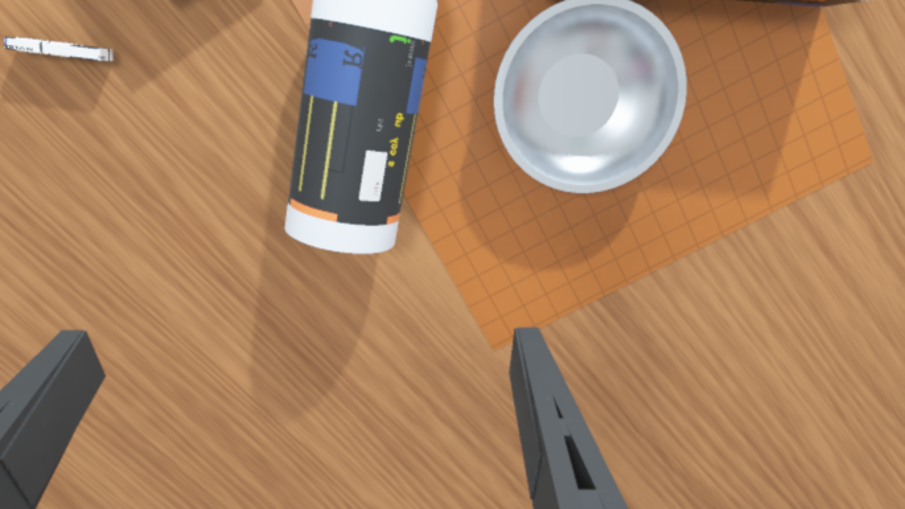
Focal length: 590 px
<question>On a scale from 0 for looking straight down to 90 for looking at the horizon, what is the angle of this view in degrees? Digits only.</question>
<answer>18</answer>
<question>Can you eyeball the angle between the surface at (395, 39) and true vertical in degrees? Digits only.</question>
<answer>63</answer>
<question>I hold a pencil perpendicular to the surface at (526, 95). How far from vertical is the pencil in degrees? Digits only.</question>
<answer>26</answer>
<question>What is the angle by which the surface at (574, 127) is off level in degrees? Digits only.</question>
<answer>0</answer>
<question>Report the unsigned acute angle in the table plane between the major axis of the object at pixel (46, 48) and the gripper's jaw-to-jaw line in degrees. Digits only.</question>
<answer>7</answer>
